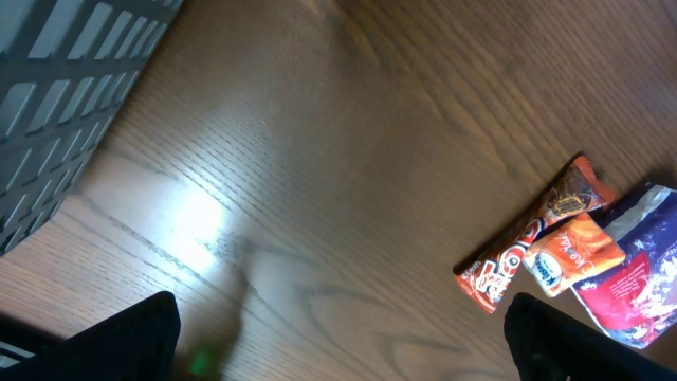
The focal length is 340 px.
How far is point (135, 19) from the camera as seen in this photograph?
16.8 cm

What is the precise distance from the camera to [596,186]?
32.9 cm

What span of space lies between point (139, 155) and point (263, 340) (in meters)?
0.220

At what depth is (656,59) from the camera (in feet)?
1.057

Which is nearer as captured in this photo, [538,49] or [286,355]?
[538,49]

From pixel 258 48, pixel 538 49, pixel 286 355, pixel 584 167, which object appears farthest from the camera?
pixel 286 355

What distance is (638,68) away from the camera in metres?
0.322

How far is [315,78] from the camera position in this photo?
0.290 m

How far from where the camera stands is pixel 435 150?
12.68 inches

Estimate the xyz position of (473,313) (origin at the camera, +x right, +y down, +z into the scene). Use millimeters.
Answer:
(149, 138, 384)

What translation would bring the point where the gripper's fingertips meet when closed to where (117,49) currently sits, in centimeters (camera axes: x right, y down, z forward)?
(-11.2, -10.5, 7.7)

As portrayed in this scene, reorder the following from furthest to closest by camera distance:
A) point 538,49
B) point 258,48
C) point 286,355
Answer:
point 286,355
point 538,49
point 258,48

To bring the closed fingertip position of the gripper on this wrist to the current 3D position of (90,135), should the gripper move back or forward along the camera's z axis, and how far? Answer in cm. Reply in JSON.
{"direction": "forward", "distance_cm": 11.9}

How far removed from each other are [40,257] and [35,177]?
185mm

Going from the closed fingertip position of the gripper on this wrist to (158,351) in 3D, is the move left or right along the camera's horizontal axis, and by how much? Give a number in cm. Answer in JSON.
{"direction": "left", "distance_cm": 4.6}

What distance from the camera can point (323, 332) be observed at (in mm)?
367

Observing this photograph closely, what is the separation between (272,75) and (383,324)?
277mm

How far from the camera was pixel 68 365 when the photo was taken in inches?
2.37

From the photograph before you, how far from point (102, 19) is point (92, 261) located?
256 mm

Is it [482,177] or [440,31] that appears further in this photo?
[482,177]

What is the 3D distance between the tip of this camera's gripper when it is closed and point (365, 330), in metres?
0.303

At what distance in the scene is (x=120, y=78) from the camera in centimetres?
20.0

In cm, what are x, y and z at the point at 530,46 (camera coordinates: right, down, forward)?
(16.9, -13.0, 30.4)

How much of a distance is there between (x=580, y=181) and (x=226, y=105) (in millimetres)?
335

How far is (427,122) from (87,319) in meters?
0.376

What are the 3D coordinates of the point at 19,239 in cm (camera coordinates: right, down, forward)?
(-20.5, 3.1, 21.7)

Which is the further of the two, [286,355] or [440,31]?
[286,355]
